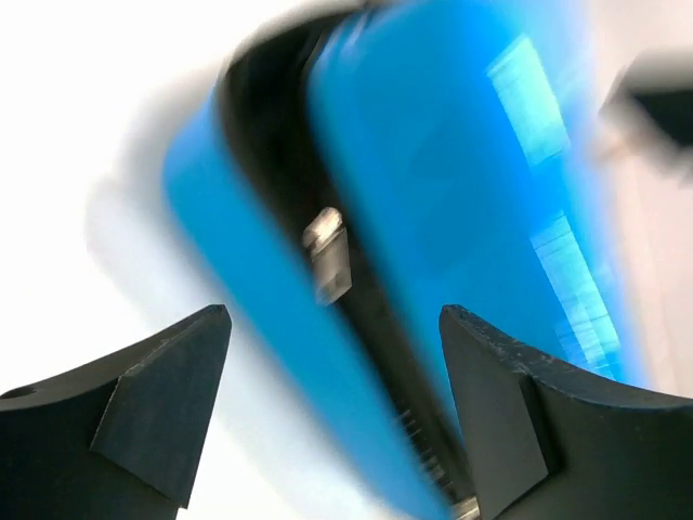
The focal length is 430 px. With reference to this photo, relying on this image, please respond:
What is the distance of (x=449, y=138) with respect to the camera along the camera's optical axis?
18.2 cm

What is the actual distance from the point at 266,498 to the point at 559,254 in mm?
259

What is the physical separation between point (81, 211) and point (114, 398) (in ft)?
0.739

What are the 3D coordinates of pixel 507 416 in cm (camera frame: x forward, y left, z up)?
(8.9, -3.3, -3.2)

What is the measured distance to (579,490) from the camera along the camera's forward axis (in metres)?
0.065

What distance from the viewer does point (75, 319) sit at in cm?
24.4

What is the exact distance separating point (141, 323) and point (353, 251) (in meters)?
0.151

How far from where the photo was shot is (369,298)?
224mm

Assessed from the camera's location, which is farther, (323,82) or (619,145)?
(619,145)

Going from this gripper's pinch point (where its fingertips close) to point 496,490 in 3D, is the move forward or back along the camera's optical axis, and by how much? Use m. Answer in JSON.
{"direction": "back", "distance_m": 0.053}

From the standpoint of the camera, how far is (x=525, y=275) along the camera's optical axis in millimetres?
194

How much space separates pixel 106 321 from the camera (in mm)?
255

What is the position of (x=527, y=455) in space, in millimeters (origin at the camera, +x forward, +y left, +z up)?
(79, -33, -35)

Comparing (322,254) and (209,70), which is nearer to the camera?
(322,254)

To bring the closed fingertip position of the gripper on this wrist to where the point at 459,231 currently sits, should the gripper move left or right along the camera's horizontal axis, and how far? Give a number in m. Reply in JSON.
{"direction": "right", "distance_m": 0.056}

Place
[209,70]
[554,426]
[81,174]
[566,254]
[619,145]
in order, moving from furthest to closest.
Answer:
[619,145] > [209,70] > [81,174] > [566,254] > [554,426]

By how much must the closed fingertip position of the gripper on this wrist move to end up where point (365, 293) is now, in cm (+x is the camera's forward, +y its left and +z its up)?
(7.4, -1.4, 0.2)

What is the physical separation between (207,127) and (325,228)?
0.259 feet

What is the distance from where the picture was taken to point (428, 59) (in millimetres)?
174

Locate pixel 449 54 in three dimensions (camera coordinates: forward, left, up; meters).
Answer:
(0.172, -0.041, 0.086)

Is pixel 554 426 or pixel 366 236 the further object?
pixel 366 236

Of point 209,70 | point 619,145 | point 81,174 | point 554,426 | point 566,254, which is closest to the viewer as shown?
point 554,426

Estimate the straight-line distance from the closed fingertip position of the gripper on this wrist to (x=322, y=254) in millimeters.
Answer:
75

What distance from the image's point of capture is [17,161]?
240 mm

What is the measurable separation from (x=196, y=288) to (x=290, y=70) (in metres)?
0.164

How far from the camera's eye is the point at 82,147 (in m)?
0.267

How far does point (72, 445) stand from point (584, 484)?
80 millimetres
